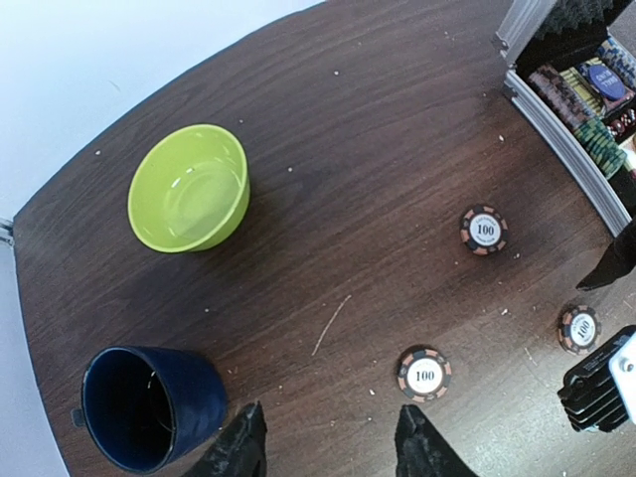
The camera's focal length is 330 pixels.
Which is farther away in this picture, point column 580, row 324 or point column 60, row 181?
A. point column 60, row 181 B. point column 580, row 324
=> A.
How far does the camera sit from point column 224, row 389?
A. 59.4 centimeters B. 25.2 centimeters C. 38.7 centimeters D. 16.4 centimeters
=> B.
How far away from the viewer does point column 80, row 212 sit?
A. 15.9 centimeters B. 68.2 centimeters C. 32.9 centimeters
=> C.
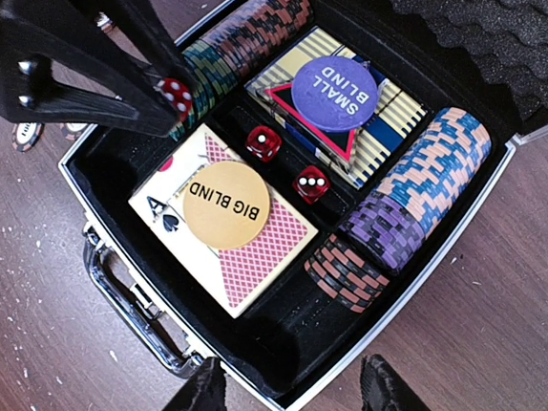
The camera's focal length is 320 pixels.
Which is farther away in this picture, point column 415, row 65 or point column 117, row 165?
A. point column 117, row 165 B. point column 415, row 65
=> A.
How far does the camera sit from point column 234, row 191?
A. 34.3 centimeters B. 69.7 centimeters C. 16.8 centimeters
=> C.
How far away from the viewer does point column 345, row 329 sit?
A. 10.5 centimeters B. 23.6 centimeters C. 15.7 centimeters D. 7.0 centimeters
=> C.
